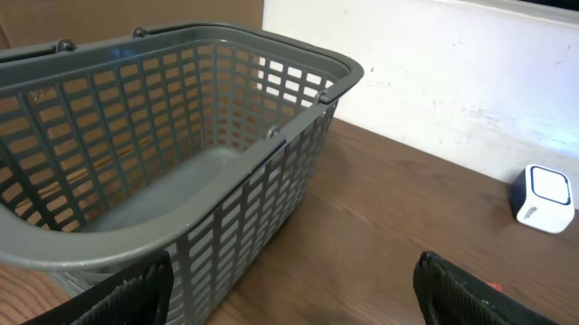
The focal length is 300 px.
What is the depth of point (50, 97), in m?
0.33
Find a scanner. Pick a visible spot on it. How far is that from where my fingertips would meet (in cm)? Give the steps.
Where the fingertips would meet: at (288, 266), depth ≈ 9.5 cm
Scanner: at (543, 199), depth ≈ 58.2 cm
Ahead = object depth − fingertip depth = 58.2 − 9.5 = 48.7 cm
Right of the fingertips ≈ 50.5 cm
Down from the fingertips ≈ 3.9 cm
Total distance = √(ahead² + right² + down²) = √(48.7² + 50.5² + 3.9²) = 70.3 cm
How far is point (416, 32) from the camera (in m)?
0.68
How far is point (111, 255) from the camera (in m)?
0.14
